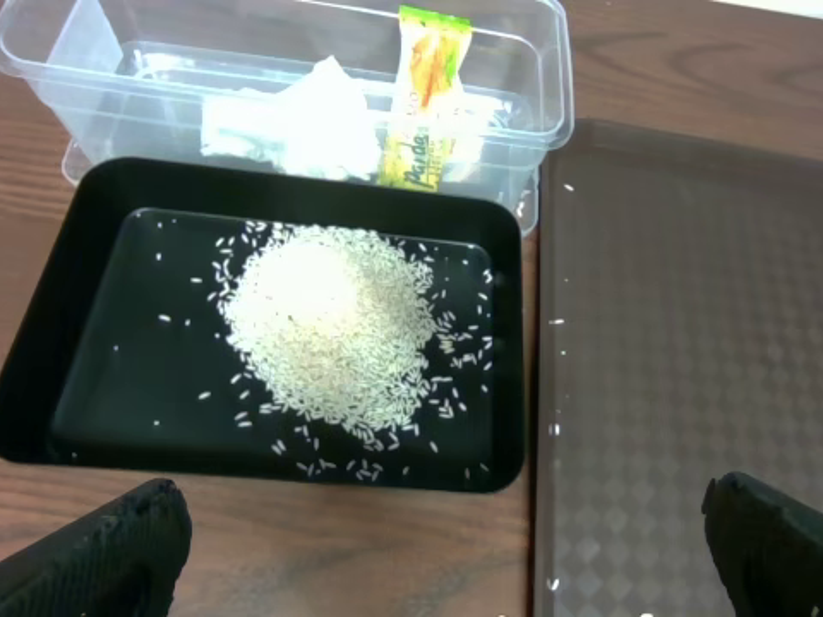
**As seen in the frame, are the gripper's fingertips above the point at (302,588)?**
Yes.

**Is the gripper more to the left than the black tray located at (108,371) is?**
No.

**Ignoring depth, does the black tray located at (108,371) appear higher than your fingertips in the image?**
Yes.

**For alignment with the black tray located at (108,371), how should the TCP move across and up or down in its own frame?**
Shift 196 mm to the left and 103 mm down.

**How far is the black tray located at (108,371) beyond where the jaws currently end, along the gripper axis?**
204 mm ahead.

